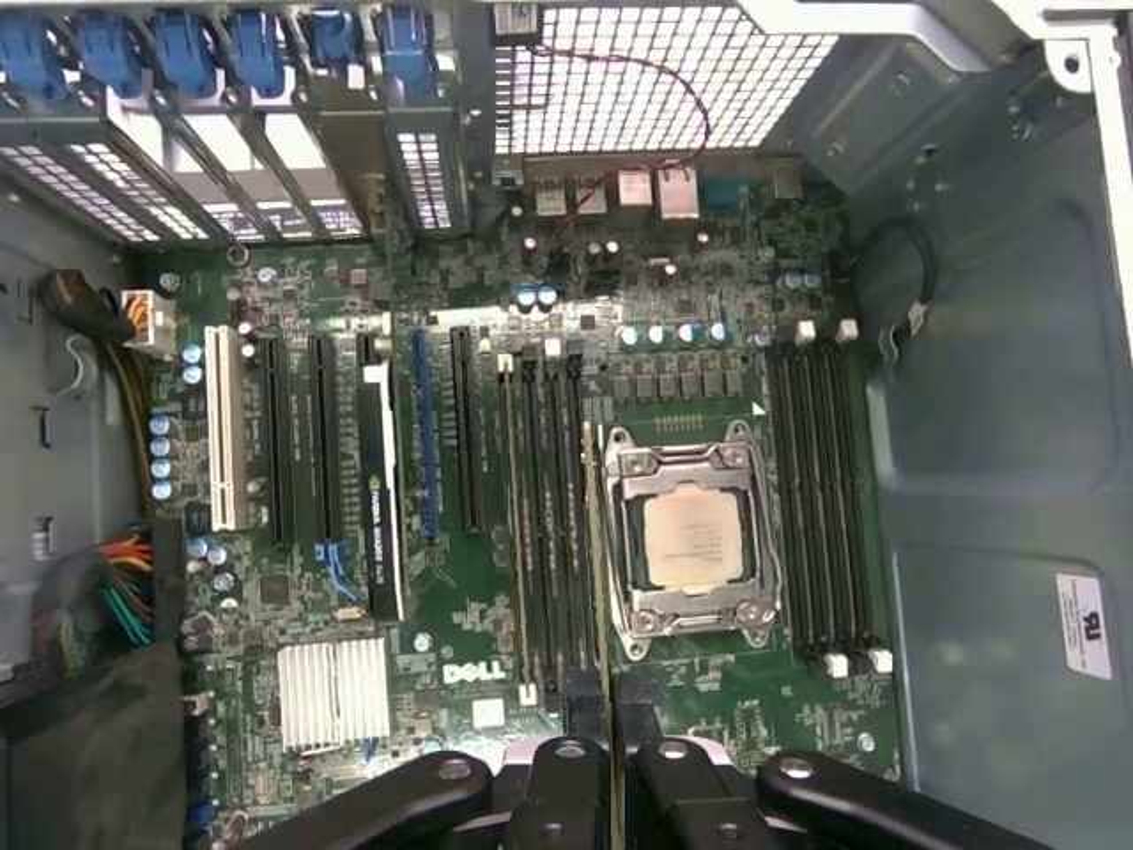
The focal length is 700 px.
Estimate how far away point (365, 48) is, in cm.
20.2
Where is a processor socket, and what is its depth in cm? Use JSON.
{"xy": [694, 567], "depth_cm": 31.1}
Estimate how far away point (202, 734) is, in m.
0.291
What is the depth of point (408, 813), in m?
0.093
